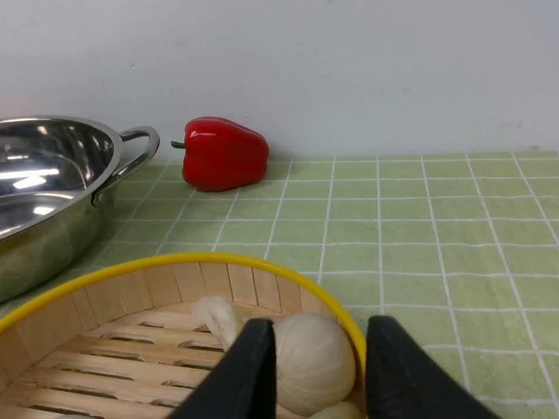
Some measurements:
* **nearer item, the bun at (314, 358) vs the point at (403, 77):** The bun at (314, 358).
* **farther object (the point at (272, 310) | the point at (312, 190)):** The point at (312, 190).
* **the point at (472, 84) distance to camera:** 53 cm.
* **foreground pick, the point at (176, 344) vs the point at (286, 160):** The point at (176, 344).
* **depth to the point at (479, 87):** 53 cm.
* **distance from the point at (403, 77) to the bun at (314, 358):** 37 cm.
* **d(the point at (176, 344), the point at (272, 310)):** 6 cm.
